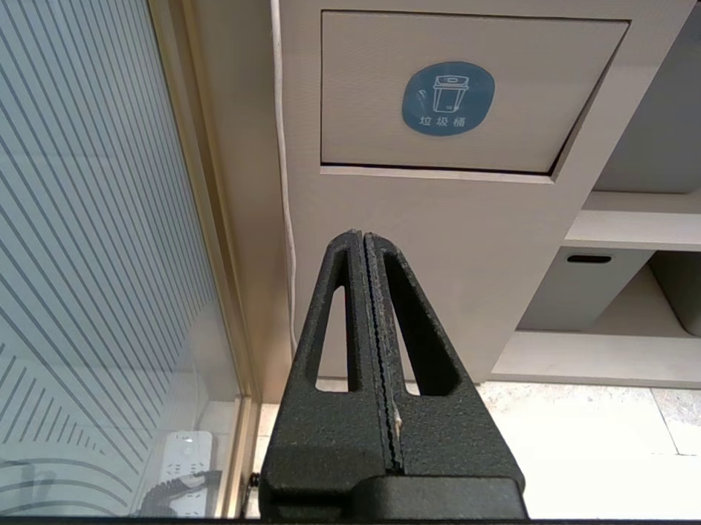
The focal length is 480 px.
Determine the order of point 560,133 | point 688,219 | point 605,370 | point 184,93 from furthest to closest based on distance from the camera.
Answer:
point 605,370
point 688,219
point 560,133
point 184,93

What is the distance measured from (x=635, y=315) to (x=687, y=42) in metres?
0.674

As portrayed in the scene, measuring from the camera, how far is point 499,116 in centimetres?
54.9

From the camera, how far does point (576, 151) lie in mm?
571

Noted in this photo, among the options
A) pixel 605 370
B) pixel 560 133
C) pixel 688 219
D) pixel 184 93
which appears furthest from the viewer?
pixel 605 370

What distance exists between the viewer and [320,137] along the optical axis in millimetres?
559

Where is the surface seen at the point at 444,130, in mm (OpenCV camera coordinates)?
(106, -152, 566)

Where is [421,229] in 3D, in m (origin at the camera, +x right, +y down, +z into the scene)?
(0.097, -0.046, 0.675)

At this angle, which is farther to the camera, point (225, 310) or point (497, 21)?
point (225, 310)

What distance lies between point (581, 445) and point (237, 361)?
0.668 metres

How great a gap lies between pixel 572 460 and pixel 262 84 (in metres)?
0.861

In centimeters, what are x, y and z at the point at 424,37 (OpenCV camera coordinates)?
(7.1, -21.8, 47.6)

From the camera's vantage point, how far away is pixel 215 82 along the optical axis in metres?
0.423

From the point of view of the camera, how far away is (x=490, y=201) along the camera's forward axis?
2.070 ft

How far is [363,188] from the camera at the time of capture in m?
0.623

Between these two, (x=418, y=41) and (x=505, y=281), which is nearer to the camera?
(x=418, y=41)

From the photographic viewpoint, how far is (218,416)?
26.86 inches

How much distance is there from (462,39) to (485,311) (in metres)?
0.463

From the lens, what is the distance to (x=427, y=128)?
562 mm

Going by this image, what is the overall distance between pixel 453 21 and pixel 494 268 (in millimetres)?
373

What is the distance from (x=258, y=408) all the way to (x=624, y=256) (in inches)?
27.19

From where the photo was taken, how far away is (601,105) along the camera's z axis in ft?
1.730

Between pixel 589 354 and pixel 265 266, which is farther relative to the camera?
pixel 589 354
